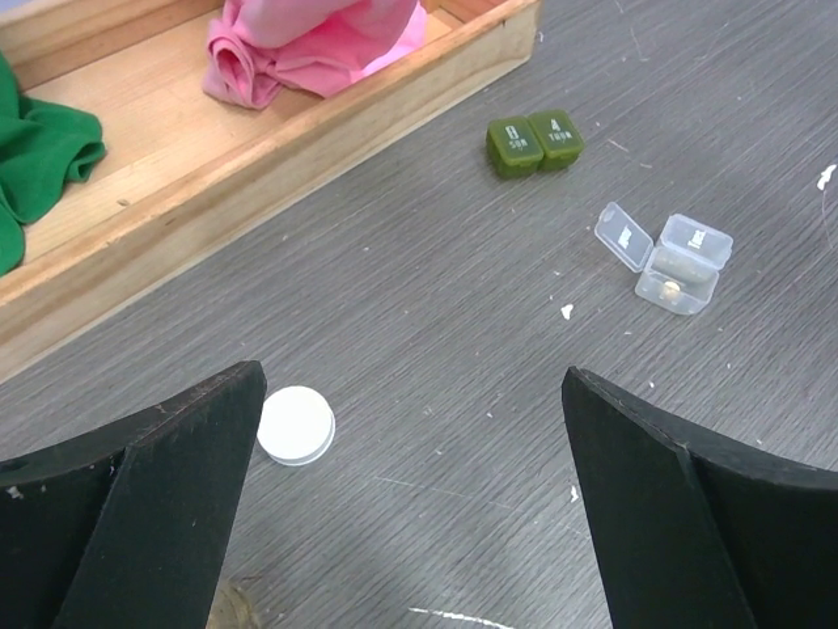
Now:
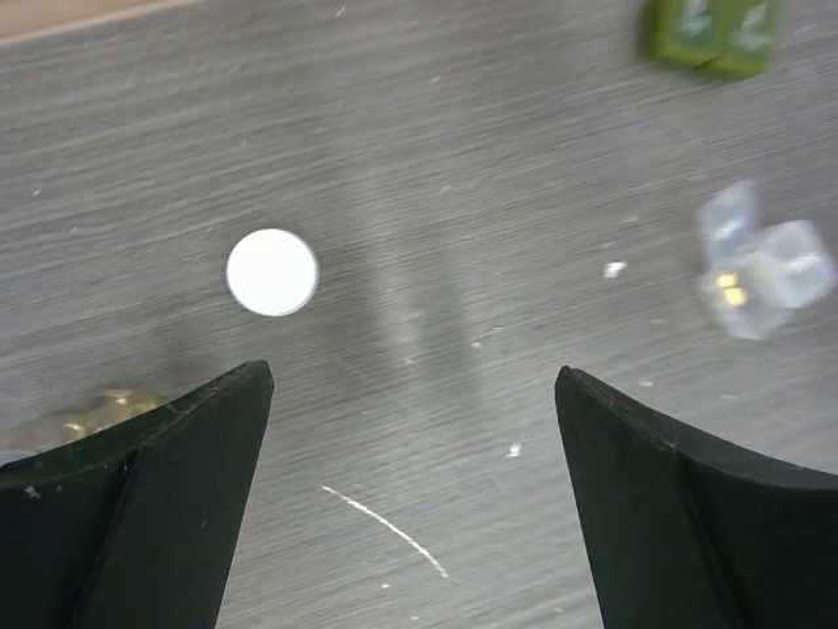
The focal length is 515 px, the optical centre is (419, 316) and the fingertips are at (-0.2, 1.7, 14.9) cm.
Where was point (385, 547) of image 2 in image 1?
out of view
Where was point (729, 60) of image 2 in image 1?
[554, 151]
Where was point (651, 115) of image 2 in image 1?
[529, 207]
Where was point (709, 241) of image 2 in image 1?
[622, 257]
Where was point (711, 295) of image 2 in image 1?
[654, 291]
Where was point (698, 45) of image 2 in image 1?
[529, 152]
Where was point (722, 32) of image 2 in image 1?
[538, 140]
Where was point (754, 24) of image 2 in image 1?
[556, 129]
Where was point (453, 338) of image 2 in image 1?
[467, 418]
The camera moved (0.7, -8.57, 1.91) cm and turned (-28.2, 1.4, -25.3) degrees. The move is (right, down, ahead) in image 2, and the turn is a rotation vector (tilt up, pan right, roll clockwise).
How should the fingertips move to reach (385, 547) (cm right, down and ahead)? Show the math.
Same point in image 1: out of view, so can't triangulate
Estimated depth ≈ 25.4 cm
Right of the camera = (x − centre x) × depth ÷ focal length = (385 − 419) × 25.4 ÷ 515 = -1.7 cm
Down from the camera = (y − centre y) × depth ÷ focal length = (547 − 316) × 25.4 ÷ 515 = 11.4 cm
From the fingertips = (right, down, depth) − fingertips = (-1.7, 11.4, 25.4) − (-0.2, 1.7, 14.9) = (-1.5, 9.7, 10.5) cm
Would the fingertips close on that exact spot? no
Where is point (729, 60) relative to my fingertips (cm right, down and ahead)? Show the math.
Same point in image 1: (554, 151)
Lens distortion: small
With the camera's turn undone = (554, 151) rotated by (28.2, -1.4, 25.3) degrees = (721, -91)
Disparity in y = -91 − 60 = -151 px
Pixels from centre = -91 − 316 = -407 px
Depth = (focal length × move down − pixels from centre × move ahead) ÷ disparity = (515 × (-8.57) − (-407) × 1.91) ÷ (-151) = (-4413.55 − (-777.37)) ÷ (-151) = -3636.18 ÷ (-151) = 24.1 cm
Right of the camera ≈ 14.8 cm
Down from the camera ≈ -12.2 cm
From the fingertips = (right, down, depth) − fingertips = (14.8, -12.2, 24.1) − (-0.2, 1.7, 14.9) = (15.0, -13.9, 9.2) cm
Would the fingertips close on that exact spot? no
